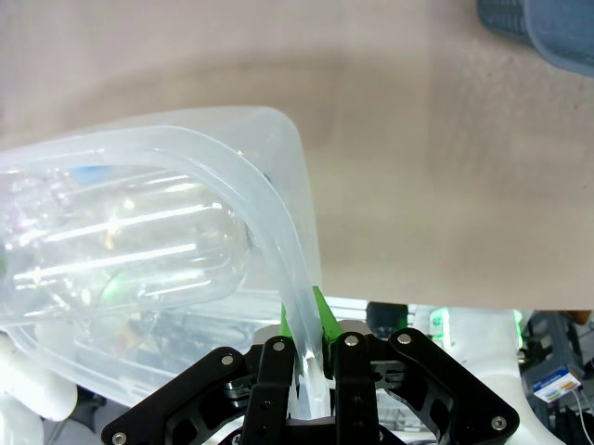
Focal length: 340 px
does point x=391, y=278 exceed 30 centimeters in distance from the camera Yes.
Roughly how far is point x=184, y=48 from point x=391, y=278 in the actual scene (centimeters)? 32.9
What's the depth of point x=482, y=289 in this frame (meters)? 0.358
